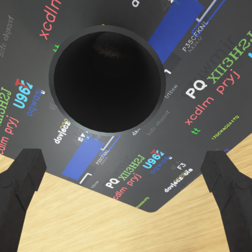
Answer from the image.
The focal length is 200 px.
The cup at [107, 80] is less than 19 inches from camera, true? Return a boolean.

True

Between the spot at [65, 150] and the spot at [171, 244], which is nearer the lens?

The spot at [65, 150]

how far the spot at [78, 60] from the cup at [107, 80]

1.7 inches

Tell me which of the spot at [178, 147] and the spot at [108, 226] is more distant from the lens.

The spot at [108, 226]

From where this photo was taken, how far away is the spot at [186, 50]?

7.4 inches

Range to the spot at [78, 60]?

6.1 inches

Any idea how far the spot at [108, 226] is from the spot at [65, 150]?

7.4 inches

